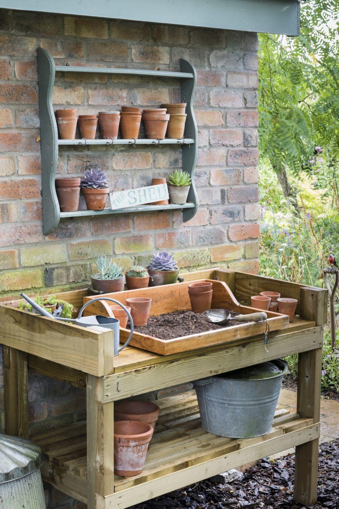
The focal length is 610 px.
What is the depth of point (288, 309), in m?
2.762
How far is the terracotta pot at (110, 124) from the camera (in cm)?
265.6
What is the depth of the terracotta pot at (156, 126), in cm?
279.7
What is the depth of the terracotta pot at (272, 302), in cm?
282.0
